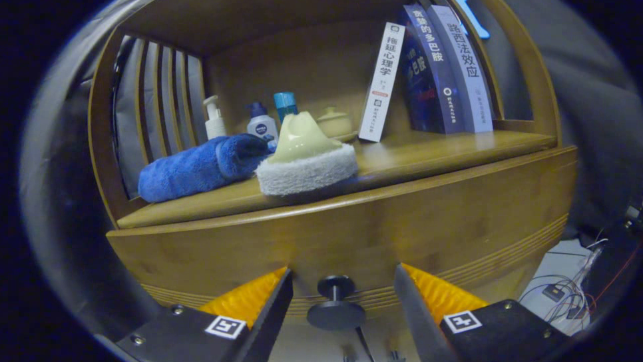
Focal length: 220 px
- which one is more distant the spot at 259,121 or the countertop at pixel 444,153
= spot at 259,121
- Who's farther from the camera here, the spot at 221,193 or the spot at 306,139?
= spot at 221,193
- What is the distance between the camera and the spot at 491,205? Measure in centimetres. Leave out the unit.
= 12.5
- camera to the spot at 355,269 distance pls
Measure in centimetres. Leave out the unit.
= 14.1
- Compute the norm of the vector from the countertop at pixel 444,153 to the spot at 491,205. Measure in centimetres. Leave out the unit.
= 6.2
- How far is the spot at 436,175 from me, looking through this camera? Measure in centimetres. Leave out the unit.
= 14.2
